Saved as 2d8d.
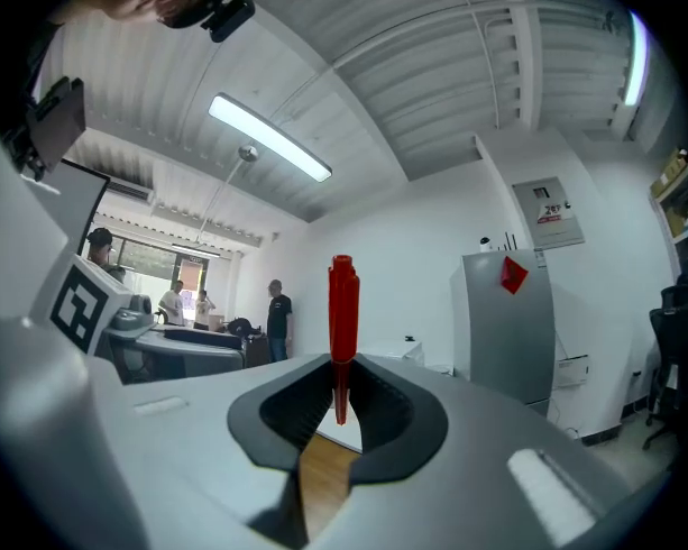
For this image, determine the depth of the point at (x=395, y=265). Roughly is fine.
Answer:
1.7 metres
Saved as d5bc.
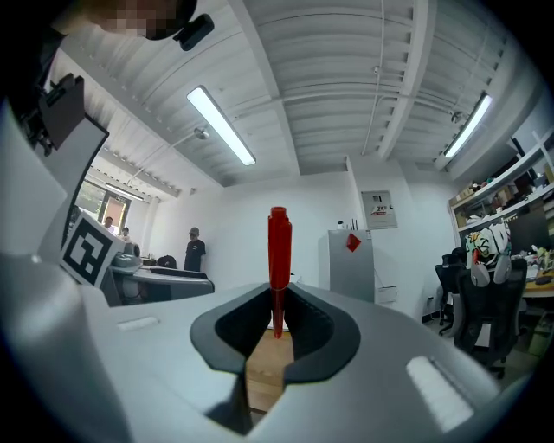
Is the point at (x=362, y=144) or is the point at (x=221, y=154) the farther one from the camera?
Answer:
the point at (x=221, y=154)
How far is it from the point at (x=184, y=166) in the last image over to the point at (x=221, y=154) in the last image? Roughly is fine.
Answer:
1.0 metres
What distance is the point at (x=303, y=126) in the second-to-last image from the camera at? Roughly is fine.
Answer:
1.3 metres
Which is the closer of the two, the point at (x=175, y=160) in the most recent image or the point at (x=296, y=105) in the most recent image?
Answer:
the point at (x=296, y=105) in the most recent image
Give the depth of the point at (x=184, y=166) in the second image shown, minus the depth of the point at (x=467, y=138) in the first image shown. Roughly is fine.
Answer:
1.1 metres
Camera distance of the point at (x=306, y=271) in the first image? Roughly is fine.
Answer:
2.5 metres
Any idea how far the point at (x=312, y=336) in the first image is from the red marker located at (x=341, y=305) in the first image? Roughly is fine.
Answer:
2.3 metres
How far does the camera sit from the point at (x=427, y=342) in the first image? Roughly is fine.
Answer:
1.3 metres
